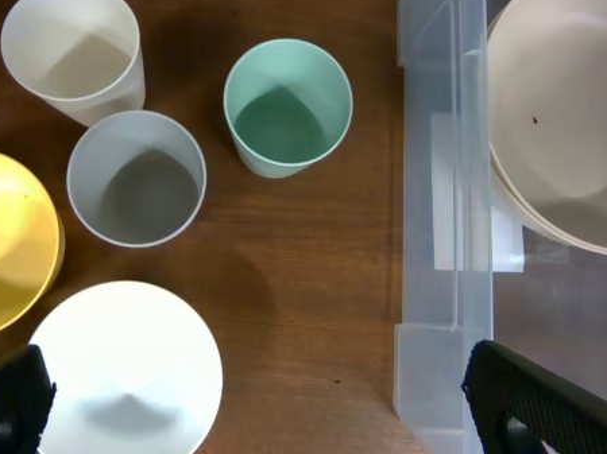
1. Does the container at (590,313) appear on the right-hand side relative to the gripper?
Yes.
